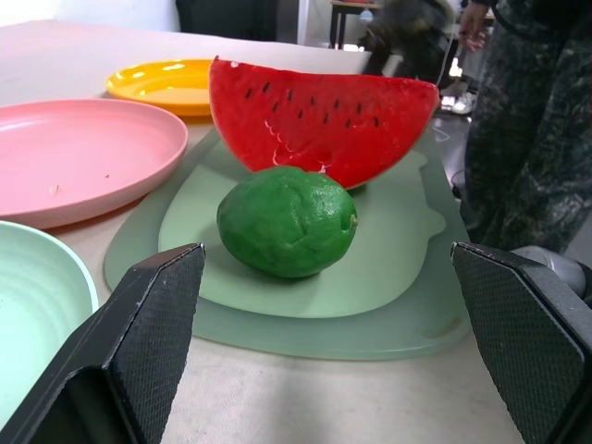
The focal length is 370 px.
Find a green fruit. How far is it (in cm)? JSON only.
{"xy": [288, 222], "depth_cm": 15.6}
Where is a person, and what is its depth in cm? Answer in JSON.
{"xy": [523, 120], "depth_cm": 85.7}
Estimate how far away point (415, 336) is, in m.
0.168
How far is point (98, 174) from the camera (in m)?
0.269
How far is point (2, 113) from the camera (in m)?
0.304
